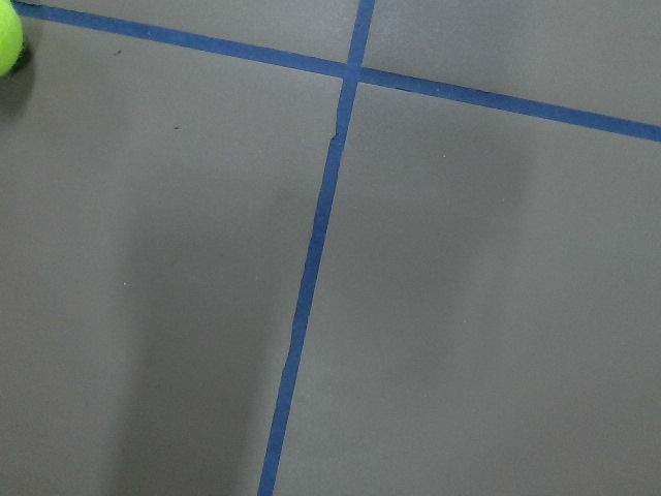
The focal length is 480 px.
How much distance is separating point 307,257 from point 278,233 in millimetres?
26

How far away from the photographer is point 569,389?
322 millimetres

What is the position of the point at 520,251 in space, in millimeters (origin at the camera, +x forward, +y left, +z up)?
(321, -127, -3)

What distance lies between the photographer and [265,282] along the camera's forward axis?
1.064ft

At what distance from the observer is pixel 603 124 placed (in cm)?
31.9

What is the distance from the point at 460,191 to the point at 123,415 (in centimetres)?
27.6

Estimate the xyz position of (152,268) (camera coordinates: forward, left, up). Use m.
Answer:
(0.325, 0.122, -0.015)

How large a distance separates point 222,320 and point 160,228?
0.247ft

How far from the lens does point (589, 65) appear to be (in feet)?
1.046

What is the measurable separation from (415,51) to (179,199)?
188 millimetres

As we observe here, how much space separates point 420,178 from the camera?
32.2 cm

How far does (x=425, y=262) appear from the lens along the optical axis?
322mm

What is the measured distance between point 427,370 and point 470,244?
90 millimetres

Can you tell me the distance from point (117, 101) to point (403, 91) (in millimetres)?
194

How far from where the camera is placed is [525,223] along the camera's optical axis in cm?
32.1

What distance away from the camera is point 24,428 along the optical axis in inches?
12.92

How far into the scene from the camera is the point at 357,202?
32.2 centimetres

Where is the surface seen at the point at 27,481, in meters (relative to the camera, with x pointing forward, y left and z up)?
(0.329, 0.211, -0.163)
